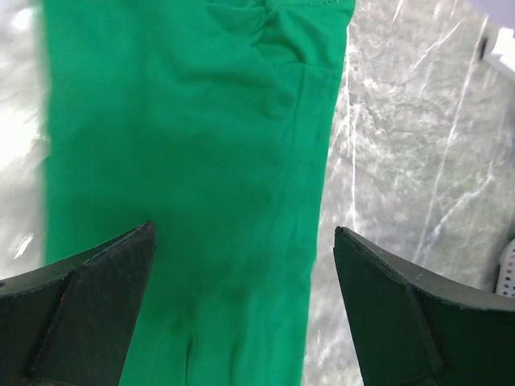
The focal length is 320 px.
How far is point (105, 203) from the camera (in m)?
0.183
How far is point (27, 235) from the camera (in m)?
0.172
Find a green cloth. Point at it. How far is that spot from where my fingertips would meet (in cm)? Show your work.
Where the fingertips would meet: pixel (243, 232), depth ≈ 14.9 cm
Green cloth: pixel (190, 106), depth ≈ 20.2 cm
Forward = object depth - fingertip depth = 20.2 - 14.9 = 5.3 cm
Right of the fingertips ≈ -3.7 cm
Down from the fingertips ≈ -7.5 cm
Total distance = √(forward² + right² + down²) = √(5.3² + (-3.7)² + (-7.5)²) = 9.9 cm
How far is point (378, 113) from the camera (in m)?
0.305
